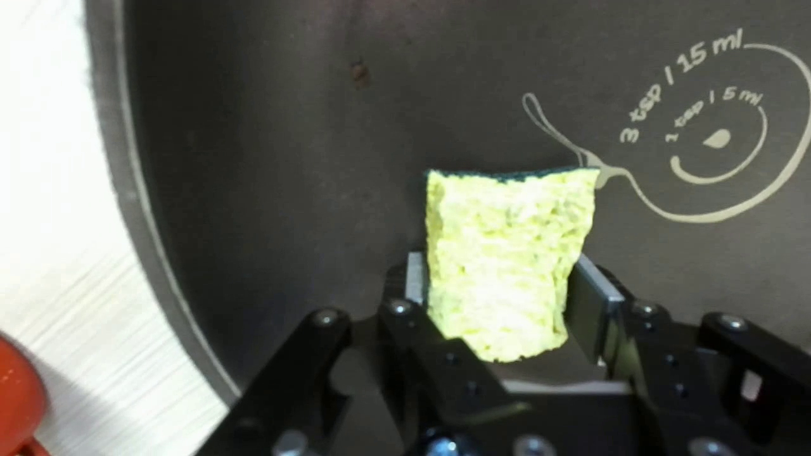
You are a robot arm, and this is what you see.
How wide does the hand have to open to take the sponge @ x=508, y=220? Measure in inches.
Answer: 1.9 inches
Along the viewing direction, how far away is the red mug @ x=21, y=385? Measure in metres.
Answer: 0.186 metres
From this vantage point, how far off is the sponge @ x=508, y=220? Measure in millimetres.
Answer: 142 millimetres
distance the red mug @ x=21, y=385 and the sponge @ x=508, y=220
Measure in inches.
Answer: 7.9 inches
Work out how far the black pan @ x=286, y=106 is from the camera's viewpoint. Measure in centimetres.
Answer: 14.0 centimetres
